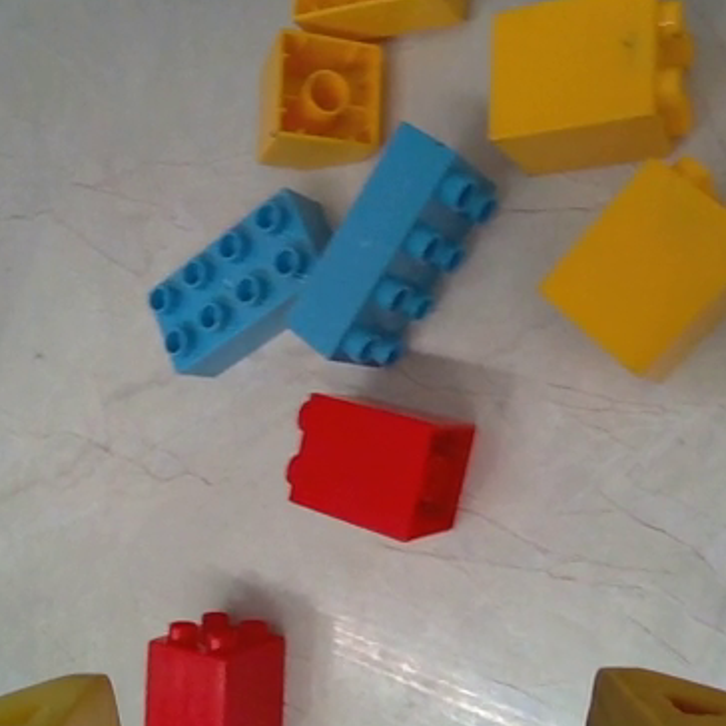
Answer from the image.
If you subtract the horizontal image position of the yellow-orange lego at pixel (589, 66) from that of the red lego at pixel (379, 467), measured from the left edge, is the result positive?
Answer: No.
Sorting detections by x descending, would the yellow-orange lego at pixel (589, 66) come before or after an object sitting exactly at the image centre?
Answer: Before.
